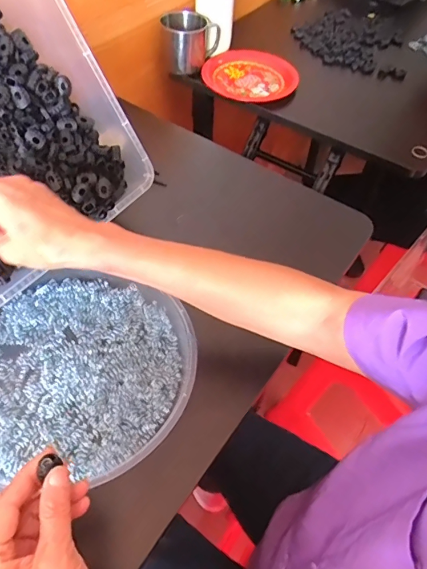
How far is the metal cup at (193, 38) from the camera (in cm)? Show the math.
Edge pixels: (189, 9), (189, 75)
Real size ≈ 11.7 cm
Size in the image = 75 − 9 = 66 px
Focal length ≈ 430 px
Depth = focal length × real size / size in the image = 430 × 11.7 / 66 = 76.2 cm
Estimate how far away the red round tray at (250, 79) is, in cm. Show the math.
Edge pixels: (201, 73), (299, 79)
Real size ≈ 17.8 cm
Size in the image = √((299 − 201)² + (79 − 73)²) = 98 px
Depth = focal length × real size / size in the image = 430 × 17.8 / 98 = 78.1 cm
